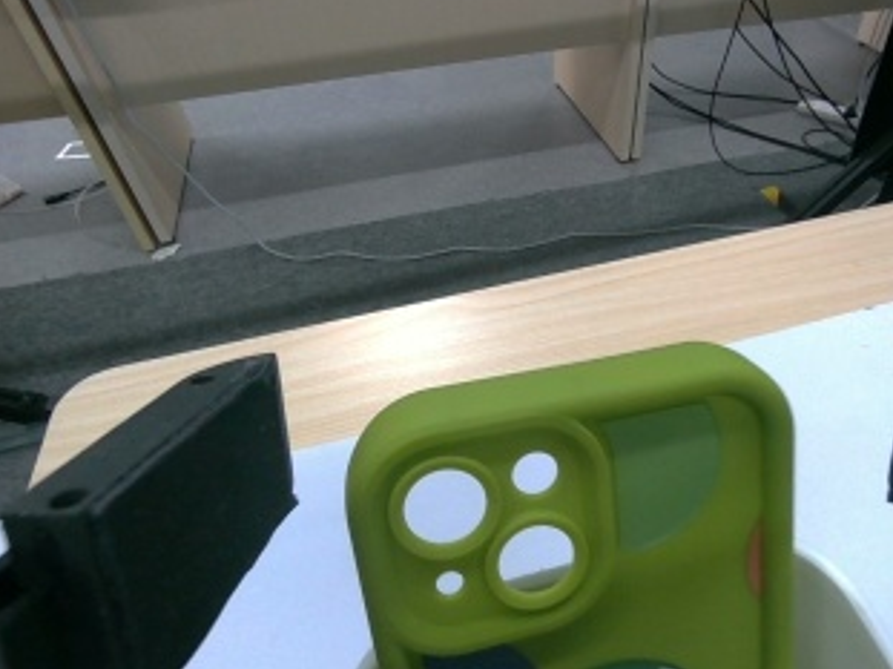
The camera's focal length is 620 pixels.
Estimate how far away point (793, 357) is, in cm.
29.1
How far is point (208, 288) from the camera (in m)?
1.391
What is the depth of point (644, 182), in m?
1.651
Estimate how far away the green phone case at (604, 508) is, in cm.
10.4
